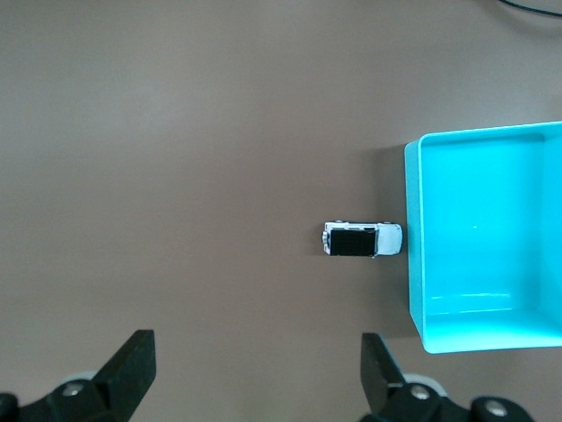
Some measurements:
**Question:** From where this photo was taken, how far away is the spot at pixel 270,336?
**Answer:** 62.7 centimeters

**Question:** What's the range from the camera to the spot at pixel 124,371?
**Answer:** 12.2 centimeters

**Question:** Along the viewing direction, how far away is the spot at pixel 332,272?
**Answer:** 60.3 centimeters

**Question:** how far away is the spot at pixel 265,251 from the camera in this shot
**Answer:** 60.2 centimeters

**Question:** distance from the spot at pixel 64,16 to the spot at pixel 124,371?
**Answer:** 63.7 centimeters

**Question:** how far away is the spot at pixel 261,334 from the camera in this shot
**Answer:** 62.7 centimeters

**Question:** Can you tell how far the spot at pixel 64,16 is from the camera?
**Answer:** 55.6 centimeters

